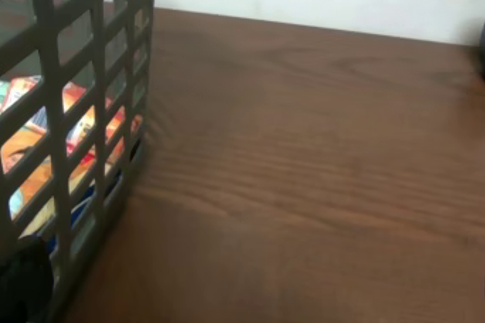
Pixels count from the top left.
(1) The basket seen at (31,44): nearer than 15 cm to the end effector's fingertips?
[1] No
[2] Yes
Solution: 2
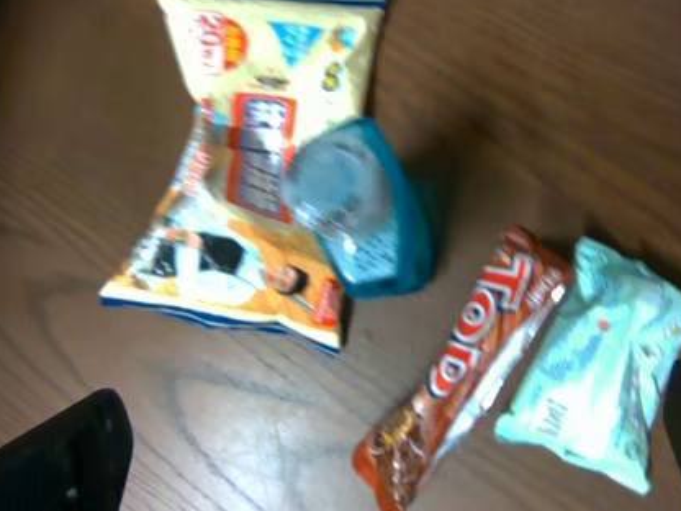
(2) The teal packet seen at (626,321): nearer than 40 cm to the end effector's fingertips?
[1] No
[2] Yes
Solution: 2
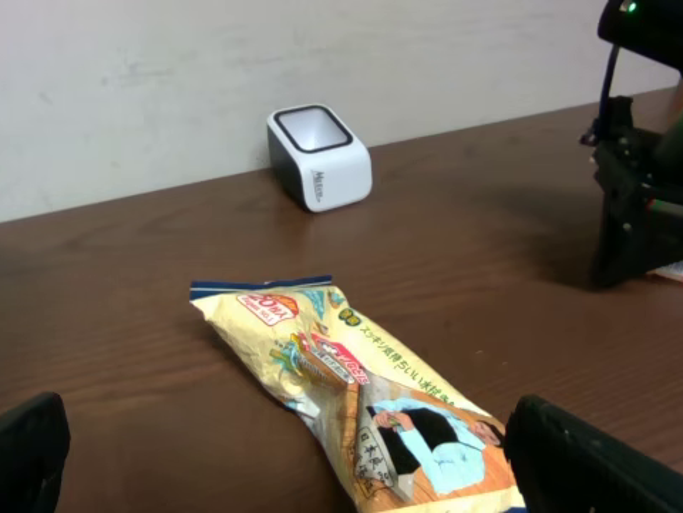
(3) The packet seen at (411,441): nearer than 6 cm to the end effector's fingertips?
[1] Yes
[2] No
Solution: 2
